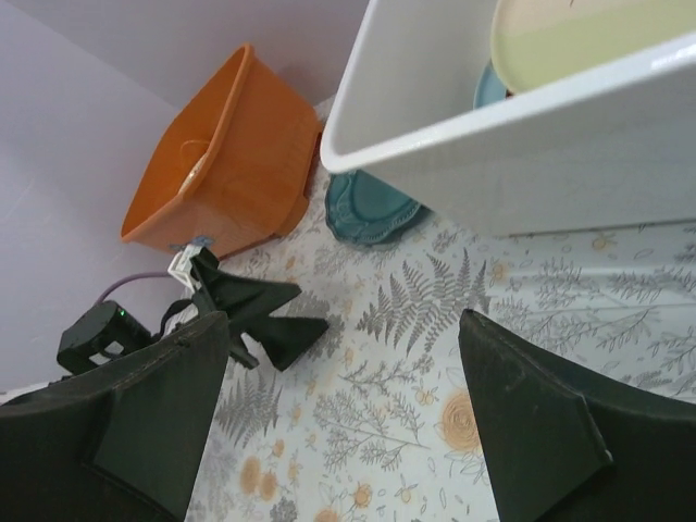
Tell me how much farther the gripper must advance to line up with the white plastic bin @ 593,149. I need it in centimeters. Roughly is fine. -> 9cm.
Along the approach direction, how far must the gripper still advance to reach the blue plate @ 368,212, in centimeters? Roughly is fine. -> 29cm.
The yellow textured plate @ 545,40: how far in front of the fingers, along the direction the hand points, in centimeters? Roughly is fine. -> 19cm.
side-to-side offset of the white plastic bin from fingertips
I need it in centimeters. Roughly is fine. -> Right: 12cm.
